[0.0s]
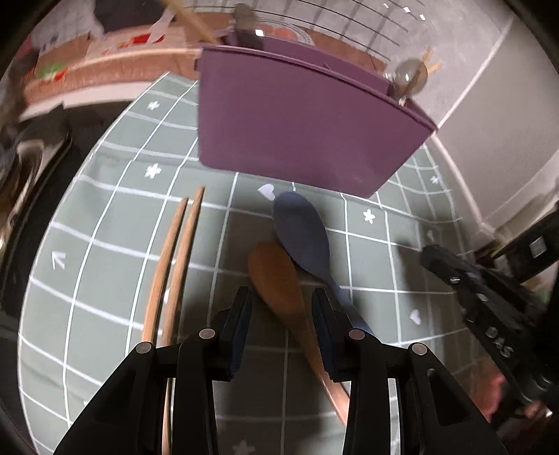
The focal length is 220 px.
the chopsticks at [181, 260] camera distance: 13 cm
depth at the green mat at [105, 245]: 11 cm
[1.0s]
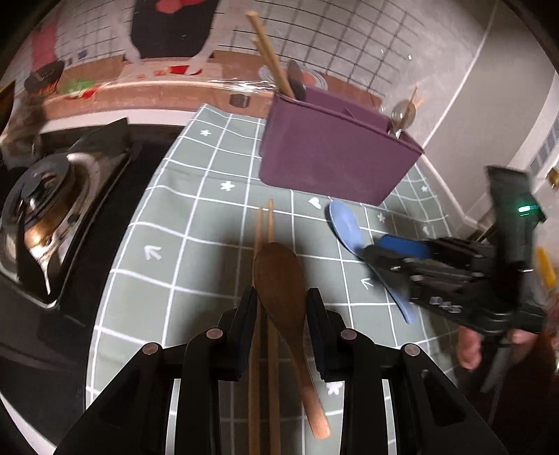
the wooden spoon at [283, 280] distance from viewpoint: 12 cm
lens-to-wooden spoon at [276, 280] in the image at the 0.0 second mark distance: 13 cm
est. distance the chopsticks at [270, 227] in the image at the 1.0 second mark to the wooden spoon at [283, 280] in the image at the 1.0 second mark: 9 cm
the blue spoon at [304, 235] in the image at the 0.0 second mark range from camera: 16 cm
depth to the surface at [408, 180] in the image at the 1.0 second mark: 36 cm
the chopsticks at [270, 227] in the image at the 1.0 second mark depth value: 21 cm
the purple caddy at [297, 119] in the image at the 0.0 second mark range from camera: 13 cm
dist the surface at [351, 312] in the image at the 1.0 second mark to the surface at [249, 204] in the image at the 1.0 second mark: 14 cm
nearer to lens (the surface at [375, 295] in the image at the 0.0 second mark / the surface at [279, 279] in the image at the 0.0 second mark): the surface at [279, 279] in the image at the 0.0 second mark
